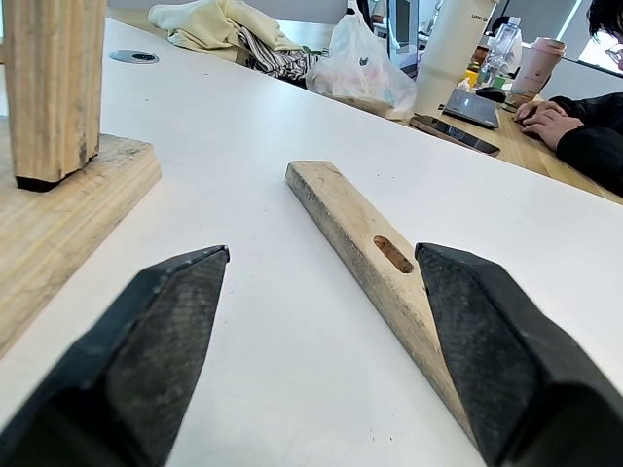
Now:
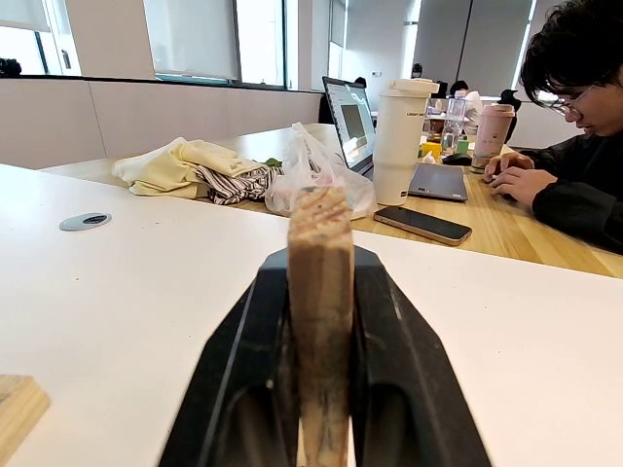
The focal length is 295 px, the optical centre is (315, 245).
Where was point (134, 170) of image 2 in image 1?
[177, 17]
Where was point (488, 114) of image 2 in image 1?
[539, 47]
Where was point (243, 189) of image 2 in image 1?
[283, 66]
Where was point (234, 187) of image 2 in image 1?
[274, 61]
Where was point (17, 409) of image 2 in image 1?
[145, 163]
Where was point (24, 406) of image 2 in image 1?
[149, 164]
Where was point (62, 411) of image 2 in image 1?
[173, 182]
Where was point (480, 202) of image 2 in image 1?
[508, 135]
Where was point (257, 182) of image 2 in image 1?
[296, 63]
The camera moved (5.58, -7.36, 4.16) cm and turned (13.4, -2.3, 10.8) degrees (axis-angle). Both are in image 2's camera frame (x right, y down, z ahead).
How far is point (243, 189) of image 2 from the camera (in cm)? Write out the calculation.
In image 1: (283, 66)
Lens distortion: small
With the camera's turn undone = (283, 66) rotated by (-13.4, 2.3, -10.8) degrees = (274, 157)
Shift in y = 157 − 189 = -32 px
Pixels from centre = 157 − 245 = -88 px
Depth = (focal length × move down − pixels from centre × move ahead) ÷ shift = (295 × (-7.36) − (-88) × 4.16) ÷ (-32) = (-2171.2 − (-366.08)) ÷ (-32) = -1805.12 ÷ (-32) = 56.4 cm
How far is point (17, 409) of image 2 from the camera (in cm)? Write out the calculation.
In image 1: (145, 163)
Lens distortion: too large to triangulate
Depth by eye ≈ 15.2 cm
